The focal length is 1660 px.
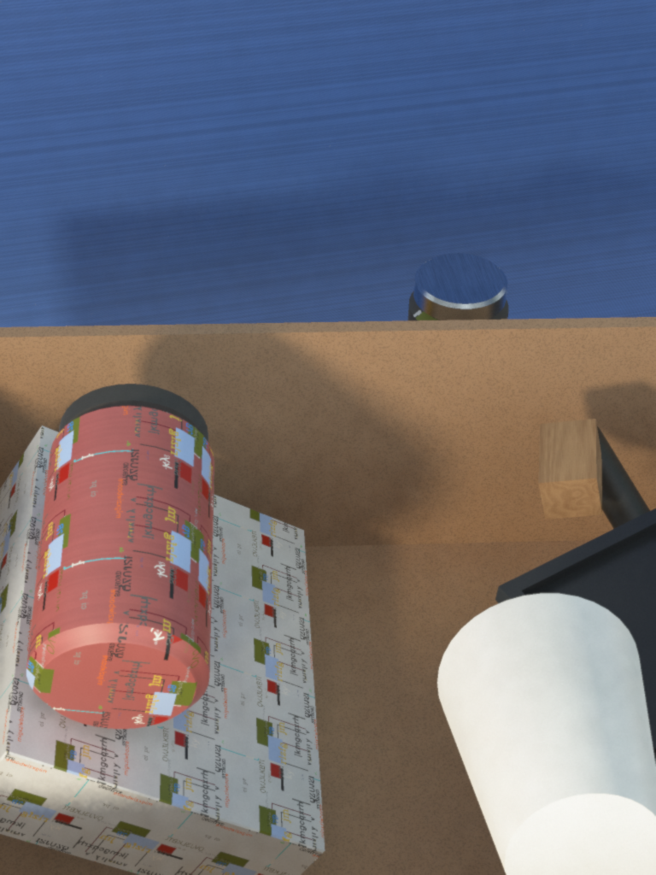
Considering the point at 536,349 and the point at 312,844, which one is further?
the point at 536,349

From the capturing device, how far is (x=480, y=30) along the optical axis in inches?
43.23

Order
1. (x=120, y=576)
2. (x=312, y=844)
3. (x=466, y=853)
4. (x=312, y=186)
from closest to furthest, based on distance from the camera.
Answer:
(x=120, y=576)
(x=312, y=844)
(x=466, y=853)
(x=312, y=186)

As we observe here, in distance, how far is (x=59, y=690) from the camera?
745 mm

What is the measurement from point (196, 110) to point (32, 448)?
0.29 meters

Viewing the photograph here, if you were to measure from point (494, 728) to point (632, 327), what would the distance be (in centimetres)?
32.2

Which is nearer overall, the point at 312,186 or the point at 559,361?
the point at 559,361

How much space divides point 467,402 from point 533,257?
1.023 ft

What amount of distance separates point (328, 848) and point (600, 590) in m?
0.20

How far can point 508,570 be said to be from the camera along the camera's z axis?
101.5 cm

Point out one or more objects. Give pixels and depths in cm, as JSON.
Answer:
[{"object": "cup", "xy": [555, 736], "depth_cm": 65.8}]

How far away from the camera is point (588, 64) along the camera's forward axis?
1138 mm

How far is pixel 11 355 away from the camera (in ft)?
3.00

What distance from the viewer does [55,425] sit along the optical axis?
950 millimetres

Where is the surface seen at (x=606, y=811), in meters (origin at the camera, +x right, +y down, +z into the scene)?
(0.107, 0.143, 0.637)

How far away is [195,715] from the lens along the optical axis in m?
0.82

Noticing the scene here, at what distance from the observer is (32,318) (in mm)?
1155

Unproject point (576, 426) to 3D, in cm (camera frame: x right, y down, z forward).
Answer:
(13.4, -0.6, 89.6)
